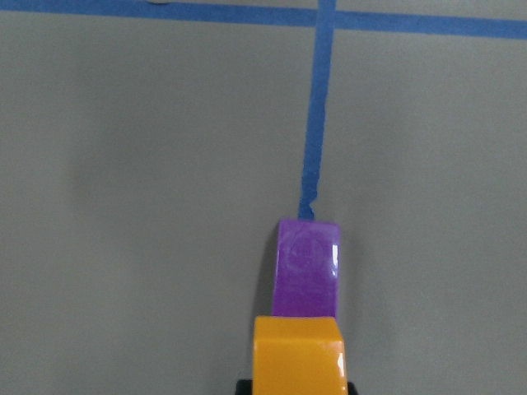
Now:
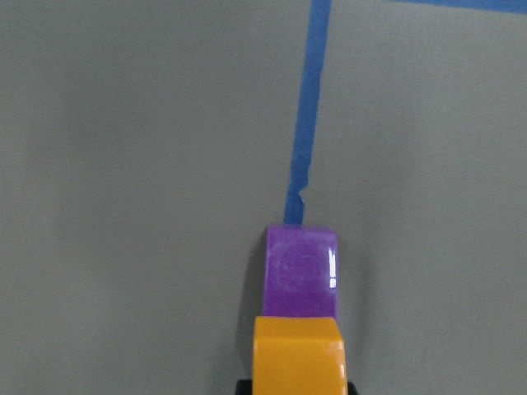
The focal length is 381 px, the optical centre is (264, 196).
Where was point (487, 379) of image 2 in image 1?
[483, 368]
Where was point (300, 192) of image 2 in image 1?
[311, 204]
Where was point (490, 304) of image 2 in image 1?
[484, 300]
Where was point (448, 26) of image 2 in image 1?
[439, 52]
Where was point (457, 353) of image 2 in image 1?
[455, 344]
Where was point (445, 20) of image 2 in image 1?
[436, 47]
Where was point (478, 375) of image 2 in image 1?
[475, 364]
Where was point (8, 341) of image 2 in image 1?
[60, 338]
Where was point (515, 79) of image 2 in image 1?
[501, 97]
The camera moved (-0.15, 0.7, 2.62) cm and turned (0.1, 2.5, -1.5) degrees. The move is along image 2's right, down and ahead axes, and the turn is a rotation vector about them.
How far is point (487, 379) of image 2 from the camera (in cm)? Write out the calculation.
Same point in image 1: (483, 368)
Lens distortion: small
Corrected for the turn = (483, 368) rotated by (-0.1, -2.5, 1.5) degrees = (457, 370)
Disparity in x = 457 − 487 = -30 px
Pixels from centre = 457 − 264 = 193 px
Depth = (focal length × move right − pixels from centre × move ahead) / disparity = (381 × (-0.15) − 193 × 2.62) / (-30) = (-57.15 − 505.66) / (-30) = -562.81 / (-30) = 18.8 cm
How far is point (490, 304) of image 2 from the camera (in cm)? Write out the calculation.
Same point in image 1: (484, 300)
Lens distortion: small
Corrected for the turn = (484, 300) rotated by (-0.1, -2.5, 1.5) degrees = (460, 304)
Disparity in x = 460 − 490 = -30 px
Pixels from centre = 460 − 264 = 196 px
Depth = (focal length × move right − pixels from centre × move ahead) / disparity = (381 × (-0.15) − 196 × 2.62) / (-30) = (-57.15 − 513.52) / (-30) = -570.67 / (-30) = 19.0 cm
